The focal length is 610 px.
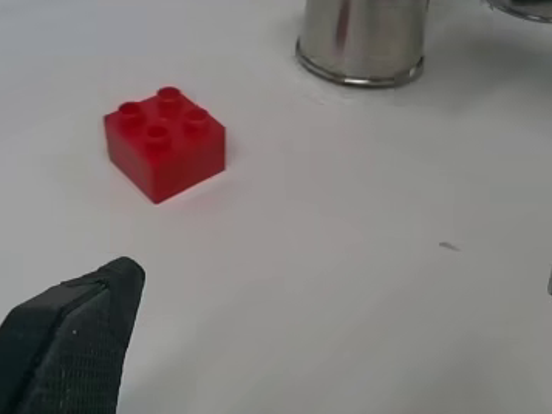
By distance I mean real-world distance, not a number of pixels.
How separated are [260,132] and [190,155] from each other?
0.044 metres

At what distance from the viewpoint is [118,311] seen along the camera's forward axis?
0.093m

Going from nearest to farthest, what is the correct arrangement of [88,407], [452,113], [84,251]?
[88,407]
[84,251]
[452,113]

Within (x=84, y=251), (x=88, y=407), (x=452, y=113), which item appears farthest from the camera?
(x=452, y=113)

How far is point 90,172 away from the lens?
22.4cm

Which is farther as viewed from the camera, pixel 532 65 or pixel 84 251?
pixel 532 65

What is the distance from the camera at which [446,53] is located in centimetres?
30.0

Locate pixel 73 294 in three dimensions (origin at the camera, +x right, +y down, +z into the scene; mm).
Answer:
(-27, 12, 83)

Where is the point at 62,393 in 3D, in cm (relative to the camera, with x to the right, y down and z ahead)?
(-2.5, 2.2, 7.1)

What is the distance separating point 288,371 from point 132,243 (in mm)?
71

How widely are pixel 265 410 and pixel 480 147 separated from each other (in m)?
0.147

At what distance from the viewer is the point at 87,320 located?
0.080 metres

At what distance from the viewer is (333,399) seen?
15.8 cm

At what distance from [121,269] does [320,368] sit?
0.085 metres

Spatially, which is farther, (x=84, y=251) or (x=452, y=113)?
(x=452, y=113)

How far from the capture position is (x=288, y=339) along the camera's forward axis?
17.4 cm

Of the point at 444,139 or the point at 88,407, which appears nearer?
the point at 88,407

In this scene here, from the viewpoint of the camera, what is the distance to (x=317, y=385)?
0.531ft

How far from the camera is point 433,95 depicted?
0.275 metres

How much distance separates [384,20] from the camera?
25.5 centimetres

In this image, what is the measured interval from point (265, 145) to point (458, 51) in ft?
0.410

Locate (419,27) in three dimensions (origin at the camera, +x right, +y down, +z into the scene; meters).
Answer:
(0.063, -0.079, 0.268)
